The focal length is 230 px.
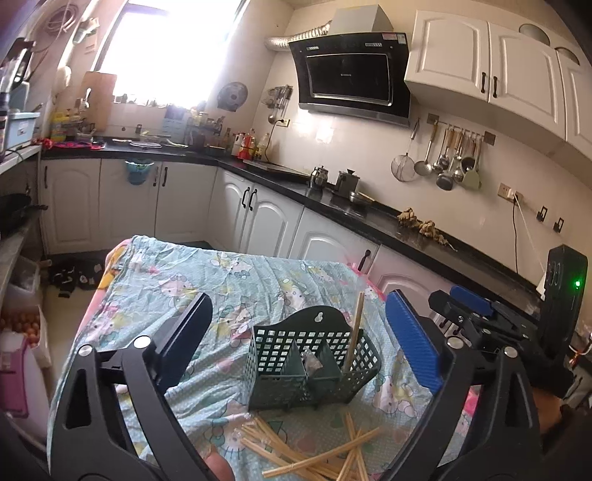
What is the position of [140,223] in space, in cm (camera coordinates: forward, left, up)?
(123.5, 100.5, 8.0)

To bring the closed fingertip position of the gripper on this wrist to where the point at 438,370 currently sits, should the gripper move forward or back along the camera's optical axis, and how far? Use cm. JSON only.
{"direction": "back", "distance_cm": 6.6}

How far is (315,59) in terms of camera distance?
4.072ft

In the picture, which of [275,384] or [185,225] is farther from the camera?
[185,225]

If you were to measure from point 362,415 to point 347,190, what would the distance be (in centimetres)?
121.7

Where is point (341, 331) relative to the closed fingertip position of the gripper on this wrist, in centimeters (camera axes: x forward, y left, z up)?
(18.8, -7.0, -10.9)

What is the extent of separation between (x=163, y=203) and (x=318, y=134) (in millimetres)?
1214

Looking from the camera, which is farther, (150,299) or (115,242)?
(115,242)

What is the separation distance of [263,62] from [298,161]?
3.992 ft

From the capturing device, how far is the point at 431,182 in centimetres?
111.6

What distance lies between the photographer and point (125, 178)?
40.92 inches

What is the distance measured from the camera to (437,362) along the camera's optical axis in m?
0.067

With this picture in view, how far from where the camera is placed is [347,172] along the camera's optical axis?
4.806 feet

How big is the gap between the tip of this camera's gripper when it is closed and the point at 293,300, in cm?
43.1

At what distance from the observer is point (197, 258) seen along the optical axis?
58.7cm

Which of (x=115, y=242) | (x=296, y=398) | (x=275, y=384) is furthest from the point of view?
(x=115, y=242)

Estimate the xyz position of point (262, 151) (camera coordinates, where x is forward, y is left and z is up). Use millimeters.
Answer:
(1851, 287, 719)

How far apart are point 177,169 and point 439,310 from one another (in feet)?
4.939

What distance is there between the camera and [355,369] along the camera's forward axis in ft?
1.024

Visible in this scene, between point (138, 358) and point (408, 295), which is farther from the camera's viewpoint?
point (408, 295)

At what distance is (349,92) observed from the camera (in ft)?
4.115

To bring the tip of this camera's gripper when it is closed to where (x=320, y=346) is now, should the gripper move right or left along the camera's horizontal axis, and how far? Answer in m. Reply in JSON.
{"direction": "right", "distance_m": 0.038}

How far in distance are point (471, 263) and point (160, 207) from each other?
1766 millimetres

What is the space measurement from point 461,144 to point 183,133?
2.040 meters

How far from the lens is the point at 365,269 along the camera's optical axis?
0.851 metres

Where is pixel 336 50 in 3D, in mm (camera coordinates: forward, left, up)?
(1082, -257, 1181)

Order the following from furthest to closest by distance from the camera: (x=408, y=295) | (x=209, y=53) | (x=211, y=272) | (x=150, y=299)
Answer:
(x=209, y=53)
(x=408, y=295)
(x=211, y=272)
(x=150, y=299)
